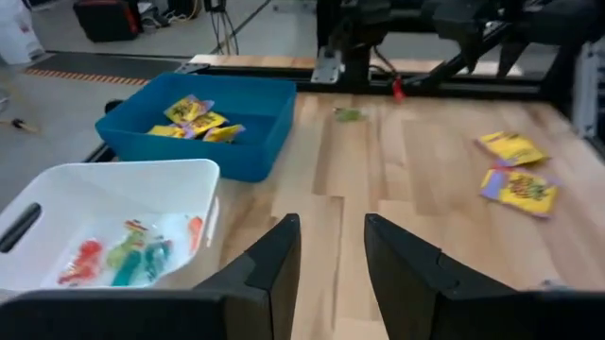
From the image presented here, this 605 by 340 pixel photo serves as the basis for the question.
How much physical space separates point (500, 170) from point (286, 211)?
30.4 centimetres

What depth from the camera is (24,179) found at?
1.769m

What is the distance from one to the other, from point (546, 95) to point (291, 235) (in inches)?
26.40

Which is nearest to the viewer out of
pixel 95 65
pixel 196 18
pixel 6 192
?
pixel 6 192

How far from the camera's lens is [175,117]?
0.534 meters

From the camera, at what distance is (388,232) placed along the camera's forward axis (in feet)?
0.289

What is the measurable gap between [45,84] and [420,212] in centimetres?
349.5

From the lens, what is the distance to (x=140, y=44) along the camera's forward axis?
3.368 metres

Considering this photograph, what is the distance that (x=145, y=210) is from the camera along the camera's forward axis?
37.3 cm

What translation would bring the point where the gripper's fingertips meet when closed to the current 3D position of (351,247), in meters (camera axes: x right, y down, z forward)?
(0.041, 0.065, 0.231)

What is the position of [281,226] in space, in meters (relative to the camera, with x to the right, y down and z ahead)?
(-0.007, 0.016, 0.094)

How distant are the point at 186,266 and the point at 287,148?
26.9 cm

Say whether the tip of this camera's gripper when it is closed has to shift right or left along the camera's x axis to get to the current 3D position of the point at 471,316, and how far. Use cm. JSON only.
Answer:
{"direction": "right", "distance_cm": 1.6}

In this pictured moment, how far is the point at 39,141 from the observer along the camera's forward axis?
6.751ft

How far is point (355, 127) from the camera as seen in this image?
0.519 metres

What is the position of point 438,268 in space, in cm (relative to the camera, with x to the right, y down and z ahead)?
(2.9, 2.1, 6.6)

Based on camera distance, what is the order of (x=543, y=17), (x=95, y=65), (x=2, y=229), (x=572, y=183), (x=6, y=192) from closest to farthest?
(x=2, y=229)
(x=543, y=17)
(x=572, y=183)
(x=6, y=192)
(x=95, y=65)

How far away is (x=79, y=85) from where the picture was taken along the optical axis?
8.793 feet

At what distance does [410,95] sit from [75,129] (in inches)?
95.04

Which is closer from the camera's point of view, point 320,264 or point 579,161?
point 320,264

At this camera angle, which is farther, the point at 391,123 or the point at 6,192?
the point at 6,192

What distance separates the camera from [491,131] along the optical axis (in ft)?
1.630

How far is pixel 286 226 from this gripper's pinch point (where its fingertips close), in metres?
0.023

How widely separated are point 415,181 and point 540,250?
15.5 cm

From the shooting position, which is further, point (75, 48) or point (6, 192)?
point (75, 48)

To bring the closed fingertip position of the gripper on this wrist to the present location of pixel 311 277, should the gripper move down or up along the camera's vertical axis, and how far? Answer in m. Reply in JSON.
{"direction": "down", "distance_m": 0.089}

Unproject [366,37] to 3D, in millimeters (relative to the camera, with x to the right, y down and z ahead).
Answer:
(108, -239, 537)
